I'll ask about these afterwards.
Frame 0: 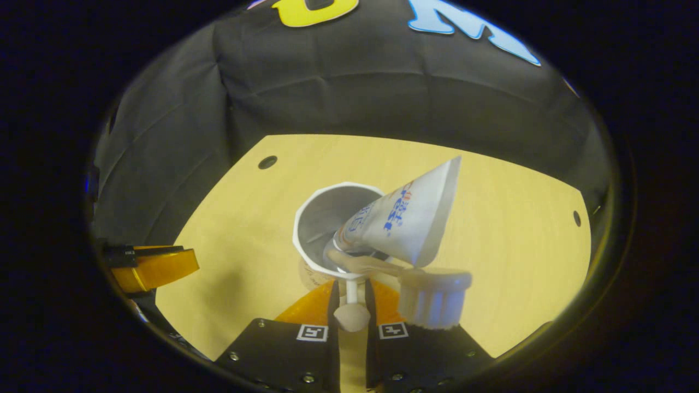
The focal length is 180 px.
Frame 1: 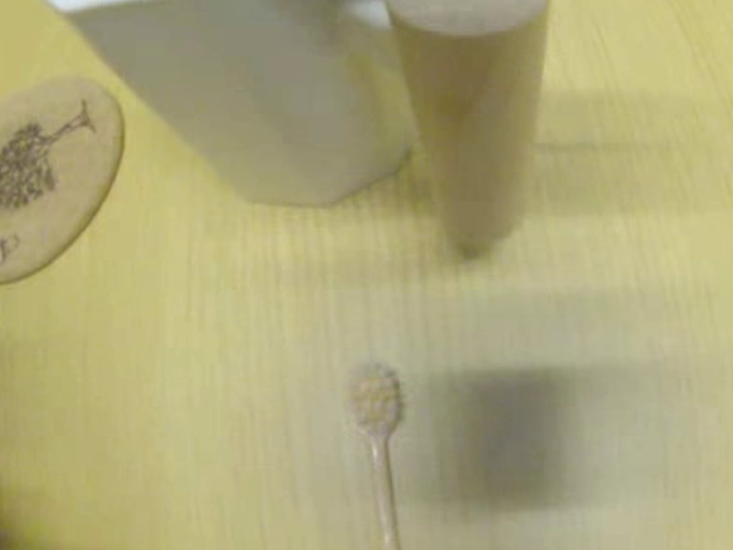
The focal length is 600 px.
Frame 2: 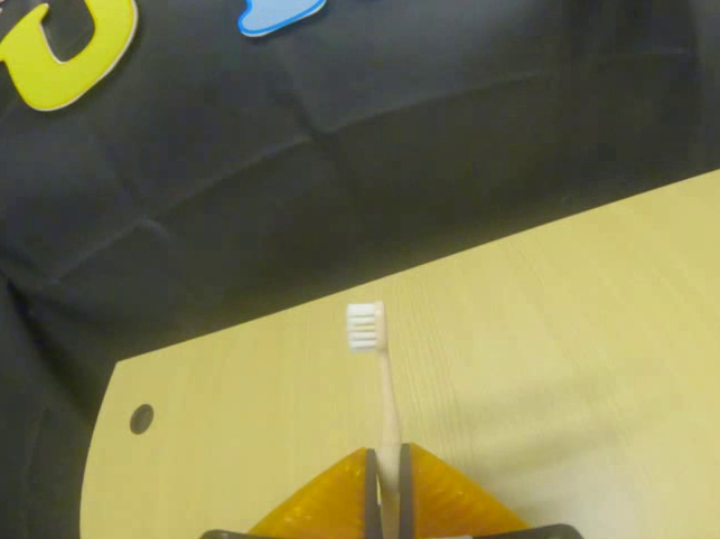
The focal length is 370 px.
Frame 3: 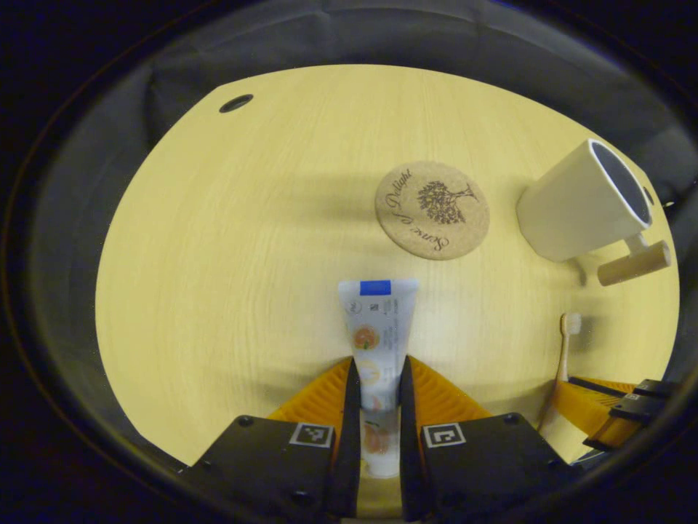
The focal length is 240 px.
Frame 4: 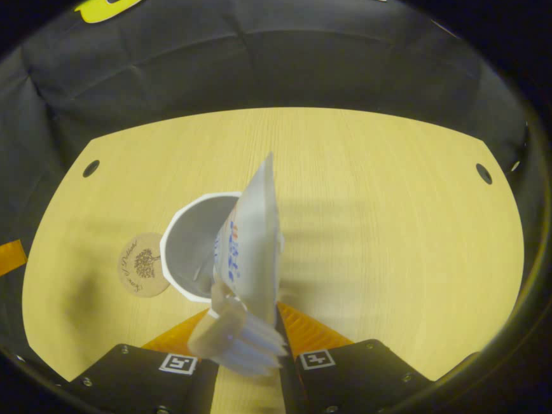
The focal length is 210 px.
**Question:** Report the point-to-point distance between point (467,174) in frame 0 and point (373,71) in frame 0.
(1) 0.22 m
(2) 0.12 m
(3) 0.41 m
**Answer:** 3

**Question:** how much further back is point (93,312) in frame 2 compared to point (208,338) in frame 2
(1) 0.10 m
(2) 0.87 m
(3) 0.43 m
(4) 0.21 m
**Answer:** 1

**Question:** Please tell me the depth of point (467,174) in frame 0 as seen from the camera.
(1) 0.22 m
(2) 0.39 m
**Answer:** 2

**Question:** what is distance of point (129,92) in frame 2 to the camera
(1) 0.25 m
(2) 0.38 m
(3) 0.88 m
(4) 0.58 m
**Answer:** 2

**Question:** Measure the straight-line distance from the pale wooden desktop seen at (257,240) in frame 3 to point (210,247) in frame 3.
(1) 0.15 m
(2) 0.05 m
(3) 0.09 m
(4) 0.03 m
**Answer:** 2

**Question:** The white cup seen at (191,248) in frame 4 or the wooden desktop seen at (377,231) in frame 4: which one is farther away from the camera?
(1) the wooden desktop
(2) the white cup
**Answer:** 1

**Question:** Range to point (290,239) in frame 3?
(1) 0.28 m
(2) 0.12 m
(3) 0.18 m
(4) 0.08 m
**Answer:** 3

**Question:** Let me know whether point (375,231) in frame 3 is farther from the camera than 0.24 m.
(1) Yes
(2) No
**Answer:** 2

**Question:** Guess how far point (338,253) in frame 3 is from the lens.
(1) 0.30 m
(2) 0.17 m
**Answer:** 2

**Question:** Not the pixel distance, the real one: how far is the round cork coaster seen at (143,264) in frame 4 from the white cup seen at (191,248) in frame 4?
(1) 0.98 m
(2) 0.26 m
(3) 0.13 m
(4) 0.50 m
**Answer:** 3

